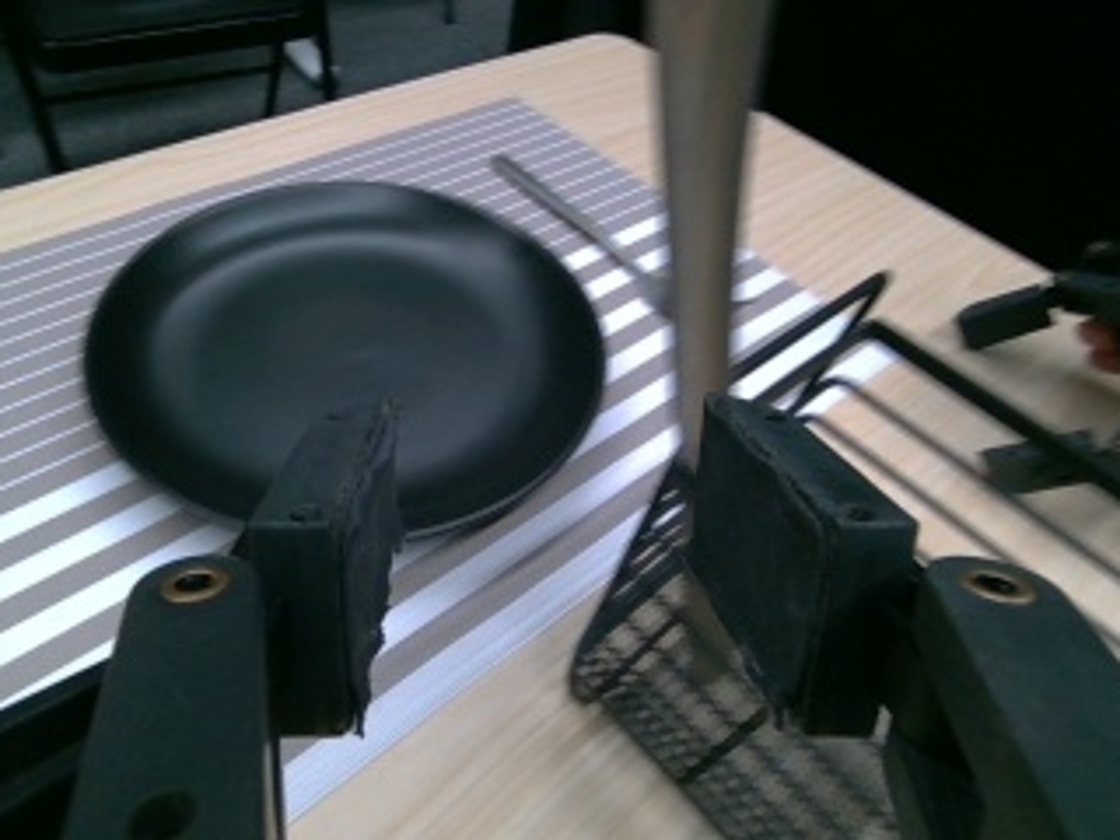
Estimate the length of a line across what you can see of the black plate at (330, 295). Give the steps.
Physical size ≈ 20.5 cm
Opposite edges: (89, 338), (603, 370)
Size in pixels = sqrt((603 - 89)^2 + (370 - 338)^2) = 515 px
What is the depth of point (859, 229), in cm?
44.9
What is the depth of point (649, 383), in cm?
34.7
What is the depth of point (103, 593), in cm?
25.6
